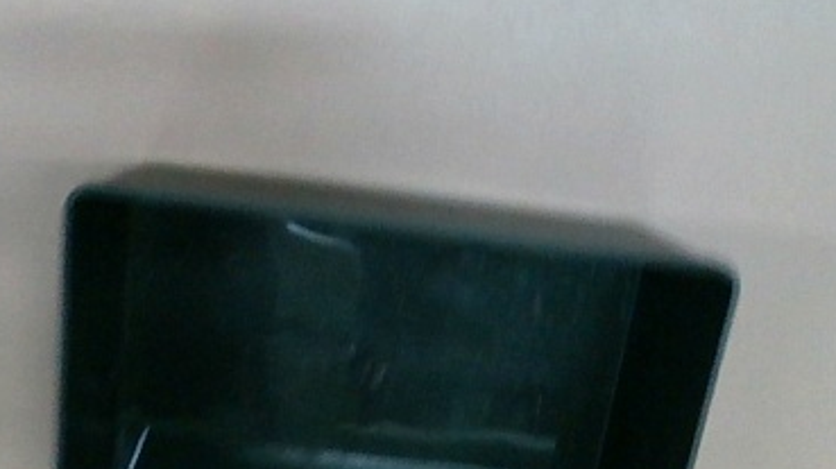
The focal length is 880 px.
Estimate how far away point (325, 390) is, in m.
0.535
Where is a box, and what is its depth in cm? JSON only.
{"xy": [325, 384], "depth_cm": 53.4}
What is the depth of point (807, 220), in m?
0.500
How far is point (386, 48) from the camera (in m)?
0.492
